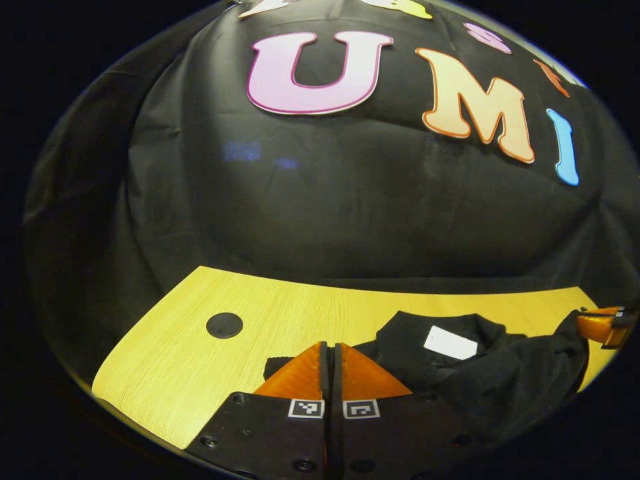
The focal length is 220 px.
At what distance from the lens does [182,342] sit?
18.4 centimetres

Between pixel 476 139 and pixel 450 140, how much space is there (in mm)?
73

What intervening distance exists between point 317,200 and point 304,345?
10.69 inches

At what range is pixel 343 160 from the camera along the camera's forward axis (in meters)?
0.347

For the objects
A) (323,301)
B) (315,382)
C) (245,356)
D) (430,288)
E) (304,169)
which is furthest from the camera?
(430,288)

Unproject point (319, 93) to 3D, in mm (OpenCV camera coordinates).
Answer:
(-7, -308, 301)

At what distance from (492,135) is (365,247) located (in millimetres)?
414

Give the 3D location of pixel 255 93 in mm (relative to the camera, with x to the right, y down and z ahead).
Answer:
(-136, -330, 309)

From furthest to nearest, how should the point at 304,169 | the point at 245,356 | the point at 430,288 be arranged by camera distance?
the point at 430,288
the point at 304,169
the point at 245,356

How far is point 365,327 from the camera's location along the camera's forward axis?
0.839ft

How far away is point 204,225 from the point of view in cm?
44.0

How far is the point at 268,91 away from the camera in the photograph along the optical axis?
12.04 inches

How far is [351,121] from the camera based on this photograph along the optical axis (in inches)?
12.55

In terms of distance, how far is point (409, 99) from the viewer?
0.947 feet

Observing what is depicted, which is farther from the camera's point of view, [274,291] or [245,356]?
[274,291]

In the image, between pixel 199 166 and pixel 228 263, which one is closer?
pixel 199 166

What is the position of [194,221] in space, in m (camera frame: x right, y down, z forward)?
(-0.306, -0.053, 0.446)

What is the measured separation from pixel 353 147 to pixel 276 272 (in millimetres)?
319

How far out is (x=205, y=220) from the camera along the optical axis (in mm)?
434

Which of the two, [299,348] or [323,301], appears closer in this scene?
[299,348]

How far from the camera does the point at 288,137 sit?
1.109ft

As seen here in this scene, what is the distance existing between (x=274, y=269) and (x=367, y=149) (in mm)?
327

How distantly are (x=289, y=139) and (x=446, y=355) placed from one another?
1.499 feet
